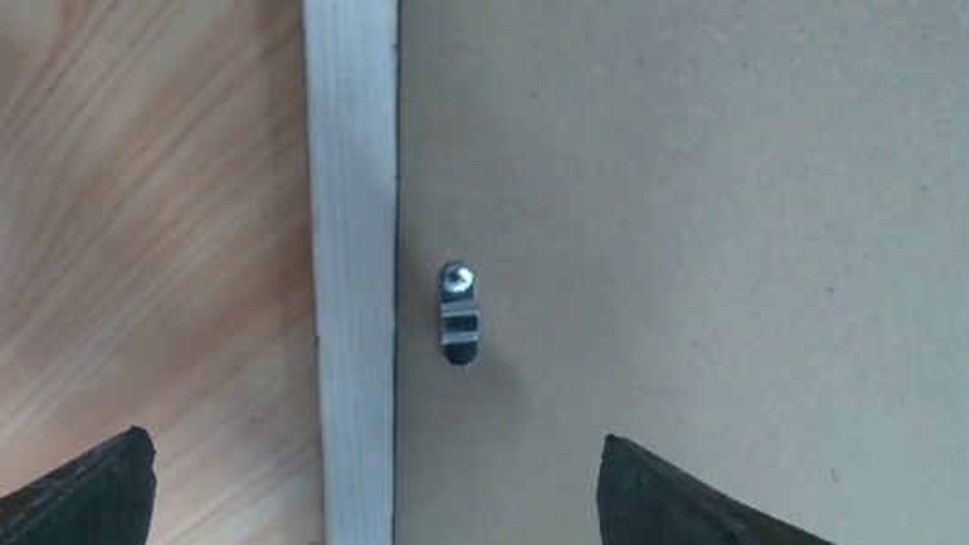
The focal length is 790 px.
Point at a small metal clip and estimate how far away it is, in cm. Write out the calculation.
Pixel: (459, 278)
Endpoints: (459, 262), (459, 366)
Apparent size = 366 - 262 = 104 px
Actual size ≈ 2.3 cm
Depth = focal length * actual size / apparent size = 790 * 2.3 / 104 = 17.5 cm
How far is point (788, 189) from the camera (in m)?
0.166
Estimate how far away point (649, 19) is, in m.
0.147
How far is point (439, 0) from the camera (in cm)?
14.1
